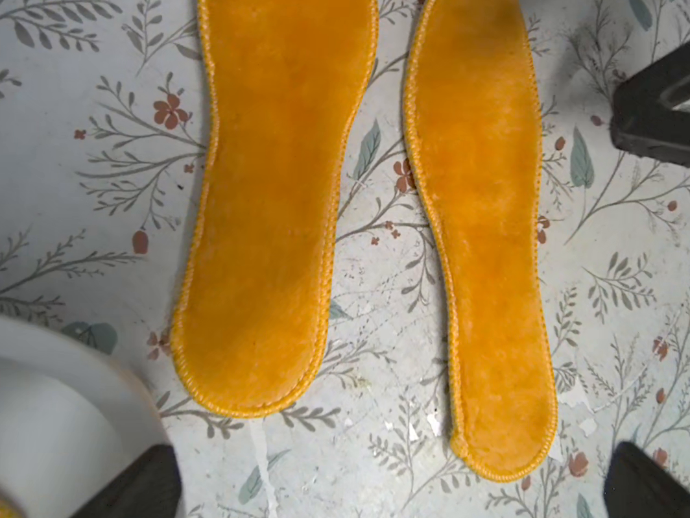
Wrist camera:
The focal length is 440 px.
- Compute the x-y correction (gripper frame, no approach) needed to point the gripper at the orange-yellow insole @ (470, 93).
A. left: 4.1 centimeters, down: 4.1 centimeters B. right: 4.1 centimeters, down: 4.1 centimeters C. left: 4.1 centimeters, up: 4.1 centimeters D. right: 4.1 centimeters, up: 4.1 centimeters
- D. right: 4.1 centimeters, up: 4.1 centimeters
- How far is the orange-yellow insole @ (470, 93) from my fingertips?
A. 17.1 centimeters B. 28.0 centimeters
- A. 17.1 centimeters
